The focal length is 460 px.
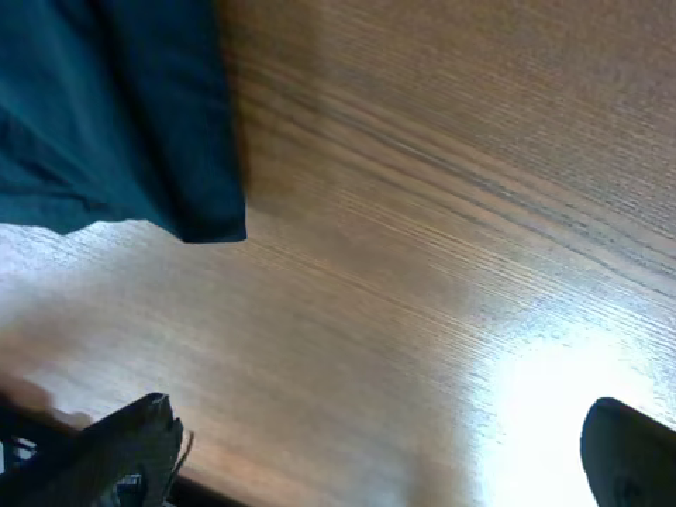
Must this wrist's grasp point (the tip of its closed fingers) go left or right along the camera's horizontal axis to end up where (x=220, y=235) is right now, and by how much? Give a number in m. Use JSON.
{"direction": "left", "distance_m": 0.074}

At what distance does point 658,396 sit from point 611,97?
18.0cm

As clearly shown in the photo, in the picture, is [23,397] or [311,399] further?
[23,397]

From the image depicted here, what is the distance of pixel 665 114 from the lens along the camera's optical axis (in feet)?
0.67

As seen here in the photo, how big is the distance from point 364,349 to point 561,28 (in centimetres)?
21.6

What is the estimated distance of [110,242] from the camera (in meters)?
0.33

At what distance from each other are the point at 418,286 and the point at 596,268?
0.330ft

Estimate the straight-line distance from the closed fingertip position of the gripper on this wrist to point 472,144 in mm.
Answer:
180

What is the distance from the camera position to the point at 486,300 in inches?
10.49

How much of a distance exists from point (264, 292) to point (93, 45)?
0.538 ft

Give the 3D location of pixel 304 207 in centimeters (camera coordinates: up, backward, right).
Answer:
(2.7, -27.8, -1.9)

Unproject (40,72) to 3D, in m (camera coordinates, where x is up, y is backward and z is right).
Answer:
(0.089, -0.236, -0.145)

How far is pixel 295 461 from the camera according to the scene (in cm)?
36.4

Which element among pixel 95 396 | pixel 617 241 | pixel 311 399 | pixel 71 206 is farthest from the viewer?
pixel 95 396

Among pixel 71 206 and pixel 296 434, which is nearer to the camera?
pixel 71 206

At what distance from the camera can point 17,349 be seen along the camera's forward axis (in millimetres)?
402

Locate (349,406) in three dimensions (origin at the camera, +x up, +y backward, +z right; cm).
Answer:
(-10.9, -32.7, 0.9)

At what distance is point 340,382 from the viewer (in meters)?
0.32

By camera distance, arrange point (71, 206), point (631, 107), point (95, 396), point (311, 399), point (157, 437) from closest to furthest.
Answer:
1. point (157, 437)
2. point (631, 107)
3. point (71, 206)
4. point (311, 399)
5. point (95, 396)

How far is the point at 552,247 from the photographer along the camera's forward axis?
0.24 metres

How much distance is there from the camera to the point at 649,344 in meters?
0.25

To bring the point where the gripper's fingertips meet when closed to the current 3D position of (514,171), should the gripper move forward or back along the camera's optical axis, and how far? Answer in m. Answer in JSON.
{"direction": "forward", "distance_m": 0.140}

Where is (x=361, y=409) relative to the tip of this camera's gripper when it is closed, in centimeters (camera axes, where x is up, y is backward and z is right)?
(-7.6, -23.1, 0.9)

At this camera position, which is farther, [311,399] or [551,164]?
[311,399]

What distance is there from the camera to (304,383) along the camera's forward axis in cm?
33.0

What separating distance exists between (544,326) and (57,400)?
0.40 metres

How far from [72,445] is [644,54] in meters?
0.25
